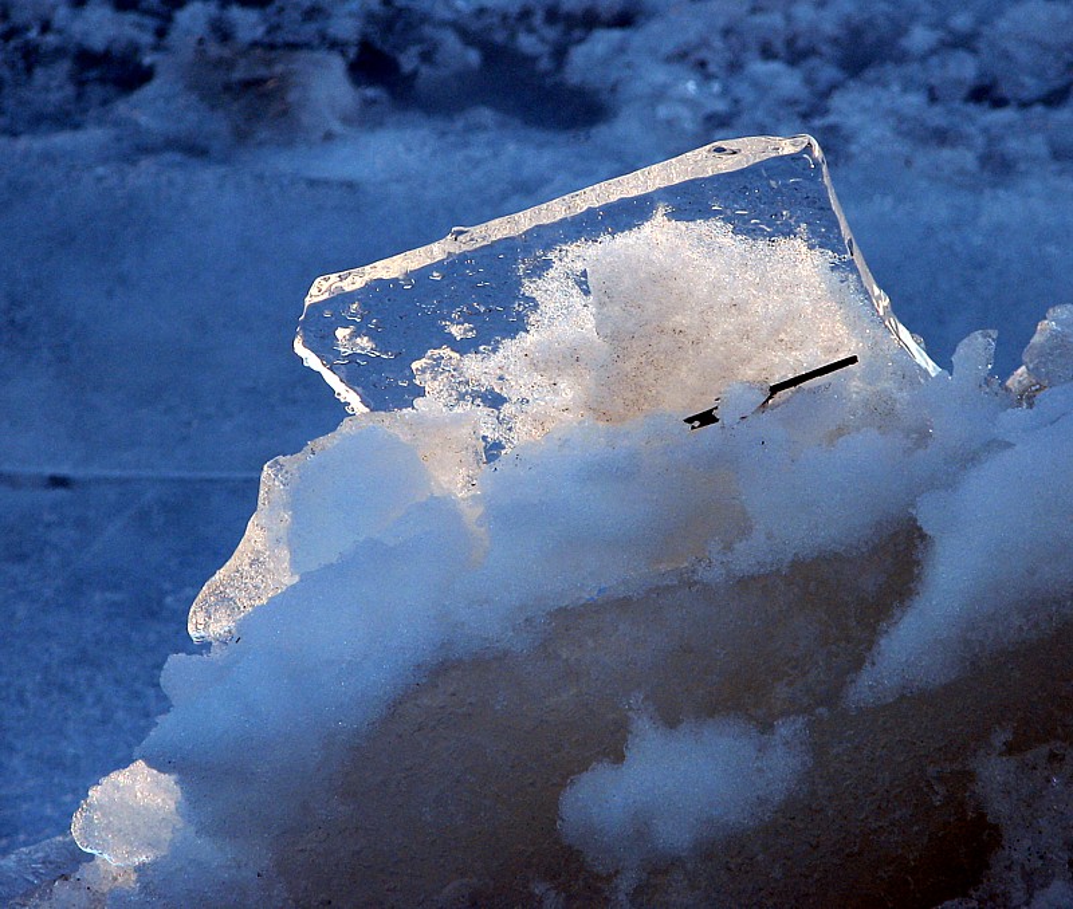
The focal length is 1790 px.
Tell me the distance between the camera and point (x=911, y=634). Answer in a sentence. Its depth is about 80.2 centimetres.
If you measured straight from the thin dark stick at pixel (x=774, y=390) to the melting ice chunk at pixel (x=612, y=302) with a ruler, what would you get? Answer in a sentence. They're about 10.1 centimetres apart.
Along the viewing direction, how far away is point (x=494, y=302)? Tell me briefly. Close to 95.4 centimetres.
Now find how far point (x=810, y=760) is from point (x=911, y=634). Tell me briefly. Roughly 7.3 centimetres.
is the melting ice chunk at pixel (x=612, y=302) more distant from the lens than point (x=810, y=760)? Yes.
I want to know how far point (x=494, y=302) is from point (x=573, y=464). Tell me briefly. Around 13.7 centimetres.
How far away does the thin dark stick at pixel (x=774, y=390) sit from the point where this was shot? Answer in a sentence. It's about 89.3 centimetres away.
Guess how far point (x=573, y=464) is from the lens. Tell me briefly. About 85.5 centimetres from the camera.
